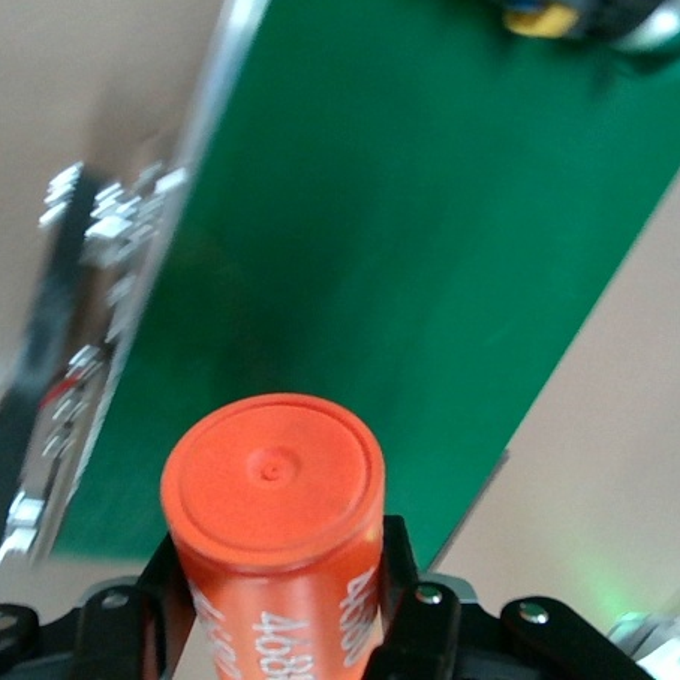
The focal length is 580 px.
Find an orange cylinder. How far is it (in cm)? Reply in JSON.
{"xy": [273, 484], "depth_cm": 11.7}
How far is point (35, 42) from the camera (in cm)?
17.9
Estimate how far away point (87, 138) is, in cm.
19.5
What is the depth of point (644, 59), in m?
0.166
